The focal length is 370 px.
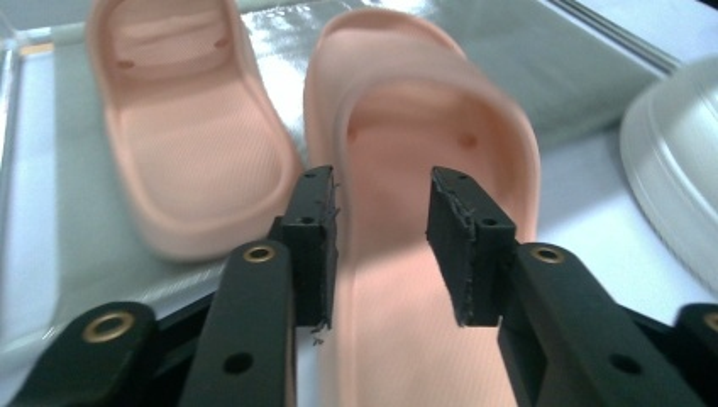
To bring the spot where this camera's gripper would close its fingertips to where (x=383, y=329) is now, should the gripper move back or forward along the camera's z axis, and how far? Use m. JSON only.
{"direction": "forward", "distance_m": 0.050}

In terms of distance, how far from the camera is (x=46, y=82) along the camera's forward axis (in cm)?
25.8

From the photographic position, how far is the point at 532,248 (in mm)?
78

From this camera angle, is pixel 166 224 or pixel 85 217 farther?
pixel 85 217

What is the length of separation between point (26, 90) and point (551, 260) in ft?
1.096

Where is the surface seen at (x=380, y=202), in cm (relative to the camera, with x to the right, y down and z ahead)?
(1.0, -0.1, 18.0)

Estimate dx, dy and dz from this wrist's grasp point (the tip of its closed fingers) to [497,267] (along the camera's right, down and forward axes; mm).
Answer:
(21, 7, -32)

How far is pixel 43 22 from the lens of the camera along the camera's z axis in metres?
0.299

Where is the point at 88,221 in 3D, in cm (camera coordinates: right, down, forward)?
(-14.3, 0.9, 19.2)

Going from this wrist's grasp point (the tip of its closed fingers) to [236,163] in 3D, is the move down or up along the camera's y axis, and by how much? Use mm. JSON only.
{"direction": "up", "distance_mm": 27}

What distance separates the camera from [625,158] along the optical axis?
223mm

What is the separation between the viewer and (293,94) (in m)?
0.261

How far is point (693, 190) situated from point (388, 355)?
0.173 metres

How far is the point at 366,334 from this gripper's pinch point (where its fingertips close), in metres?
0.071

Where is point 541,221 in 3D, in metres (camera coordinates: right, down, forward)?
(0.103, 0.010, 0.207)

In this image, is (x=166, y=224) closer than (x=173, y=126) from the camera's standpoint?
Yes

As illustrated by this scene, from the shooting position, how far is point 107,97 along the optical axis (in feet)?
0.652

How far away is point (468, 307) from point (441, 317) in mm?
88

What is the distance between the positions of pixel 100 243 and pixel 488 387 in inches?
7.67

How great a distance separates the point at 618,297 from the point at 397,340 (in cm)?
11.6

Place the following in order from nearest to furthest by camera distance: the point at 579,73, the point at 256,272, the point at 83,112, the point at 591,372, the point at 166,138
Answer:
the point at 591,372 < the point at 256,272 < the point at 166,138 < the point at 83,112 < the point at 579,73

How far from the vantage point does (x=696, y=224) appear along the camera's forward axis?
183mm

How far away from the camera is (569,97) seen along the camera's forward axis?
274 mm

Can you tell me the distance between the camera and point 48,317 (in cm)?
16.2

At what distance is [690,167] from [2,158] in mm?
380

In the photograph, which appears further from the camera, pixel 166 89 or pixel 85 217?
pixel 166 89

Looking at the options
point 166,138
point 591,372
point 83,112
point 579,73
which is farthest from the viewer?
point 579,73
